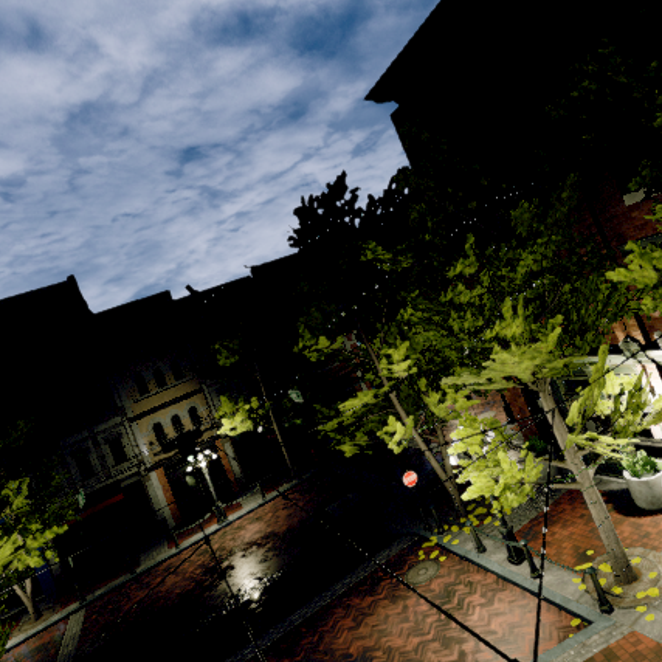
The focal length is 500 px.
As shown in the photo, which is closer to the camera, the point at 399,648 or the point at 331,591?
the point at 399,648

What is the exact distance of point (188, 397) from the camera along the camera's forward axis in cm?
2991

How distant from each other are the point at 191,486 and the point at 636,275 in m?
27.2

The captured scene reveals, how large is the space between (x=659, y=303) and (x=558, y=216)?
319 centimetres

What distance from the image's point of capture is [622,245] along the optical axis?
10701 mm

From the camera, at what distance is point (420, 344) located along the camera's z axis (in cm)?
1516

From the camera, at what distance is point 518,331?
833 centimetres

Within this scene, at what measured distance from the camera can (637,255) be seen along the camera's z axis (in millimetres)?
6843

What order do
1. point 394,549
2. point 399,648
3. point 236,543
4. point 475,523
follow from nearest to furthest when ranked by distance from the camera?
1. point 399,648
2. point 475,523
3. point 394,549
4. point 236,543

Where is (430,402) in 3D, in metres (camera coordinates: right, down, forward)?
(2.91, 1.97, 14.42)

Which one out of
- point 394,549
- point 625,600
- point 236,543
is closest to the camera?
point 625,600

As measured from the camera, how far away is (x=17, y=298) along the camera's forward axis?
1072 inches

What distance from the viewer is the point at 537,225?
9.20m

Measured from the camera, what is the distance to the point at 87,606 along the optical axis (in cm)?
2313

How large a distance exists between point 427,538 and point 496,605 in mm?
4046

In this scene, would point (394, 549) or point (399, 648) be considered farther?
point (394, 549)

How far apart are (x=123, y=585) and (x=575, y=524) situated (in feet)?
63.7

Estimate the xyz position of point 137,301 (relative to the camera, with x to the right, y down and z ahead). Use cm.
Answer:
(-1085, -187, 2907)

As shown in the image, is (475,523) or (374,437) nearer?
(475,523)

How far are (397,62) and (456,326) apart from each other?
385 inches

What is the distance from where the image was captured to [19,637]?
22.7 m

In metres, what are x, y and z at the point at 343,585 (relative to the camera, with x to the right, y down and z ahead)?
(0.46, 7.37, 15.67)

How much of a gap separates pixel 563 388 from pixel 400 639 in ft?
25.8
